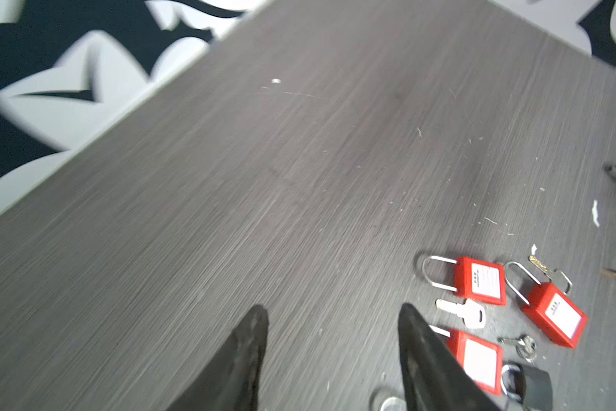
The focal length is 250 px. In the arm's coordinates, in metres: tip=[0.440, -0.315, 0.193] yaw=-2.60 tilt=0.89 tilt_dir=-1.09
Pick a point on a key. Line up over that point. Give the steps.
Key: pixel (468, 310)
Going straight down, the gripper lands at: (316, 307)
Gap right in the image ≈ 0.165 m
Gap up in the image ≈ -0.005 m
Image right, in the arm's axes = (cos(yaw), sin(yaw)) = (cos(-2.60), sin(-2.60)) = (-0.857, -0.516)
Image up, in the arm's axes = (-sin(yaw), cos(yaw)) = (0.516, -0.857)
Move = gap right × image right + gap up × image up = 0.165 × (-0.857, -0.516) + (-0.005) × (0.516, -0.857) = (-0.144, -0.081) m
Goal = tip + move = (0.440, -0.315) + (-0.144, -0.081) = (0.296, -0.396) m
Distance to move = √((-0.144)² + (-0.081)²) = 0.165 m
Lined up already (within 0.02 m)? 0.165 ≥ 0.02, so no
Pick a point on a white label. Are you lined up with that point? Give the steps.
White label: pixel (560, 312)
Going straight down, the gripper lands at: (316, 307)
Gap right in the image ≈ 0.255 m
Gap up in the image ≈ -0.007 m
Image right, in the arm's axes = (cos(yaw), sin(yaw)) = (cos(-2.60), sin(-2.60)) = (-0.857, -0.516)
Image up, in the arm's axes = (-sin(yaw), cos(yaw)) = (0.516, -0.857)
Move = gap right × image right + gap up × image up = 0.255 × (-0.857, -0.516) + (-0.007) × (0.516, -0.857) = (-0.222, -0.126) m
Goal = tip + move = (0.440, -0.315) + (-0.222, -0.126) = (0.218, -0.441) m
Distance to move = √((-0.222)² + (-0.126)²) = 0.255 m
Lined up (within 0.02 m)? 0.255 ≥ 0.02, so no
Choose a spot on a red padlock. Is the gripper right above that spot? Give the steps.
Red padlock: pixel (478, 276)
Going straight down, the gripper lands at: (316, 307)
Gap right in the image ≈ 0.172 m
Gap up in the image ≈ 0.026 m
Image right, in the arm's axes = (cos(yaw), sin(yaw)) = (cos(-2.60), sin(-2.60)) = (-0.857, -0.516)
Image up, in the arm's axes = (-sin(yaw), cos(yaw)) = (0.516, -0.857)
Move = gap right × image right + gap up × image up = 0.172 × (-0.857, -0.516) + 0.026 × (0.516, -0.857) = (-0.134, -0.111) m
Goal = tip + move = (0.440, -0.315) + (-0.134, -0.111) = (0.306, -0.426) m
Distance to move = √((-0.134)² + (-0.111)²) = 0.174 m
Lined up (within 0.02 m)? 0.174 ≥ 0.02, so no
